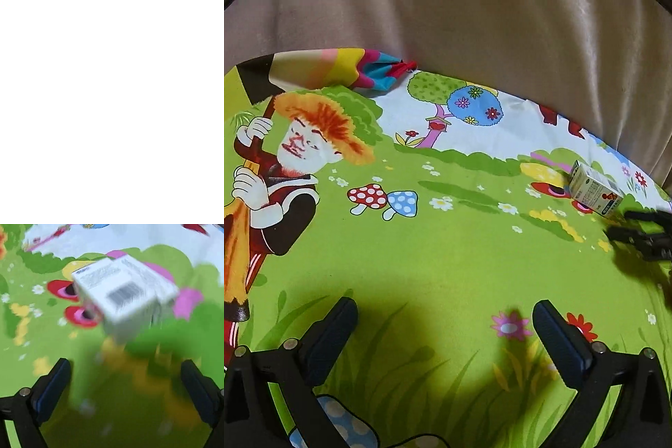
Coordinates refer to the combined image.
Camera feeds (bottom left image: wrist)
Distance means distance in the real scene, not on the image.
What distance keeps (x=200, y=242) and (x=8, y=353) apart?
25.9 centimetres

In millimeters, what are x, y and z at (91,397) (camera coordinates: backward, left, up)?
(-113, 16, -47)

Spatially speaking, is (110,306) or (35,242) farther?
(35,242)

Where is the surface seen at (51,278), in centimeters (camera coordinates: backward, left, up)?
(-18.7, 8.2, 7.3)

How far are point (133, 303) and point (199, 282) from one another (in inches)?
3.98

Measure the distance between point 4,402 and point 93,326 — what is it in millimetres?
101

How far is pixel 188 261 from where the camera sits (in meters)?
0.159

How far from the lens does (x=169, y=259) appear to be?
173 mm

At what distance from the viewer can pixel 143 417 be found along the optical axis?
103 millimetres

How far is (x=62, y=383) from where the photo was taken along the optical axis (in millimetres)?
105

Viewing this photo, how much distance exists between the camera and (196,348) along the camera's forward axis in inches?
4.87

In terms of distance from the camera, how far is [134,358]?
12.6cm

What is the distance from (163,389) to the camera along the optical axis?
0.112 m

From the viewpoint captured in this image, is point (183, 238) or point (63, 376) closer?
point (63, 376)

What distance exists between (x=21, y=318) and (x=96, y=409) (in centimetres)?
12.5

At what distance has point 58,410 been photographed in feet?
0.355

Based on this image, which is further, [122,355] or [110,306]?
[122,355]
